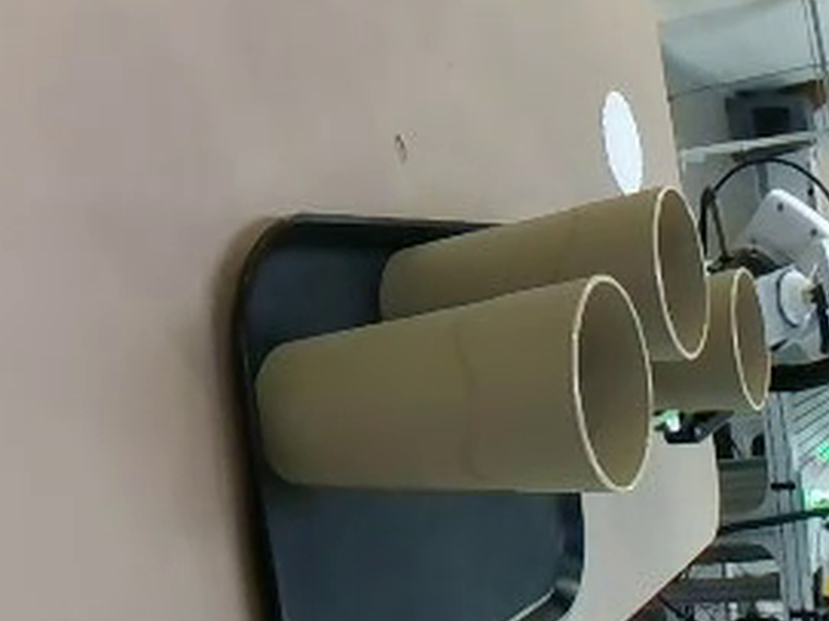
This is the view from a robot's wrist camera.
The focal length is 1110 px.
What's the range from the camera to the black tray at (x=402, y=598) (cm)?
56.8
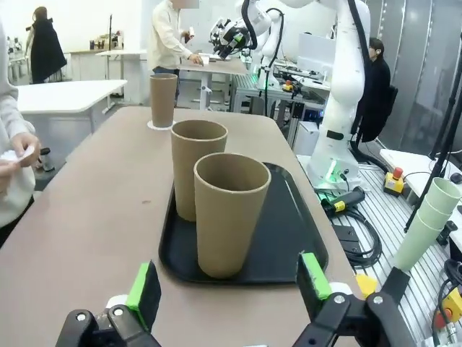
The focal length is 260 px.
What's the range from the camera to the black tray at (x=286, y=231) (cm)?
44.7
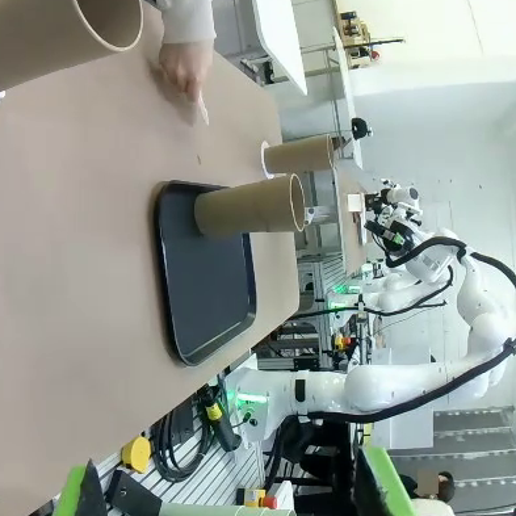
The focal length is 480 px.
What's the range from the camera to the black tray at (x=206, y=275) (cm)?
75.6
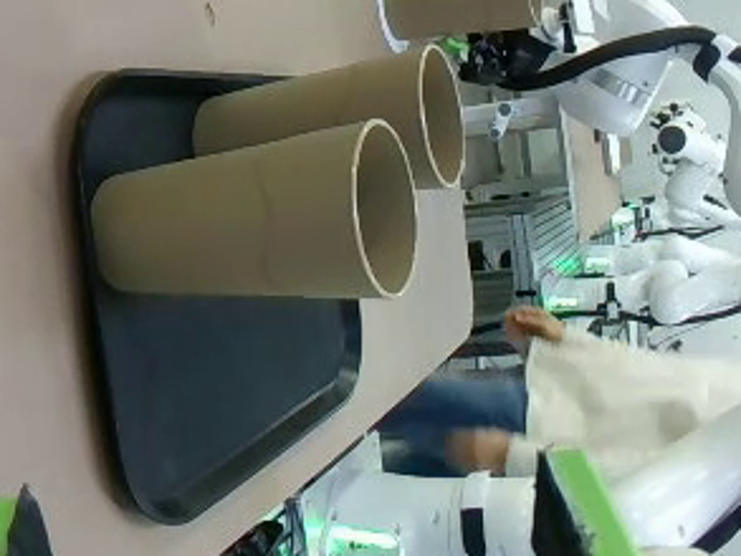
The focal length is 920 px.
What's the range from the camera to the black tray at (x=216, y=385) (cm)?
57.3
